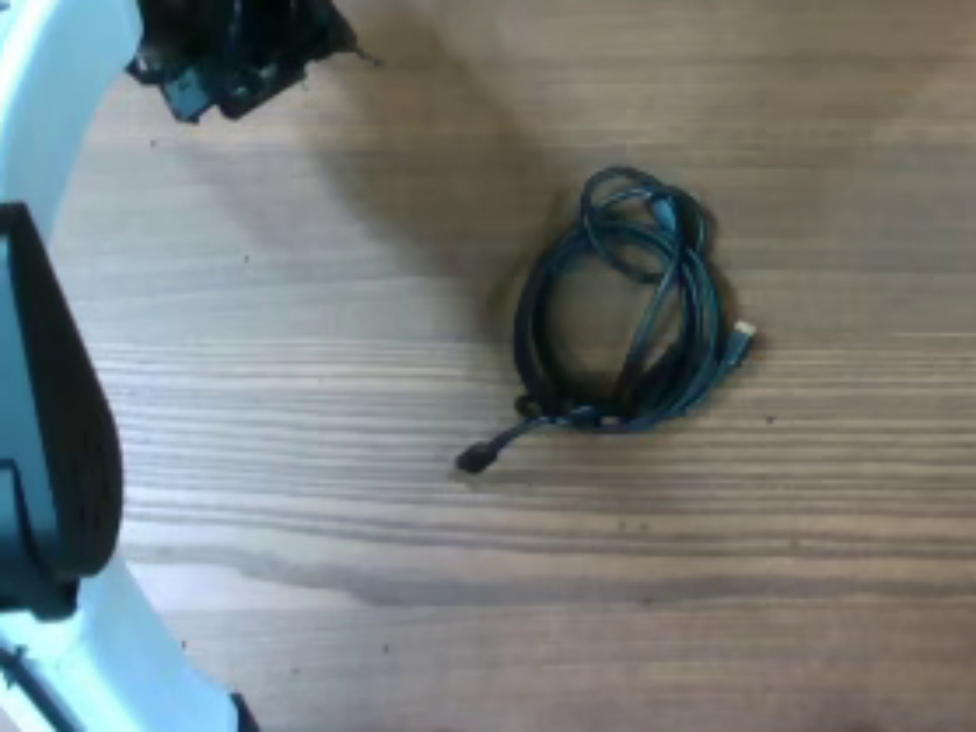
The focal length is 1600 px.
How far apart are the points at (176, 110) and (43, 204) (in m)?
0.287
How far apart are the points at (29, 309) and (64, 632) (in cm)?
12.8
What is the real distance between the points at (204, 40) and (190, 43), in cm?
0.8
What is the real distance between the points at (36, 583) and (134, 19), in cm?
23.9
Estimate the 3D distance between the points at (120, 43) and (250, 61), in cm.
17.7
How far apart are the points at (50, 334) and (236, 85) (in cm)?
34.2
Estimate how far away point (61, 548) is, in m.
0.487
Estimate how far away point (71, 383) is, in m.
0.500
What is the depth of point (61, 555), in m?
0.488
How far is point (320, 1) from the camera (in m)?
0.795
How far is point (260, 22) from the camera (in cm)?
79.3
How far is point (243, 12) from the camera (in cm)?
77.8
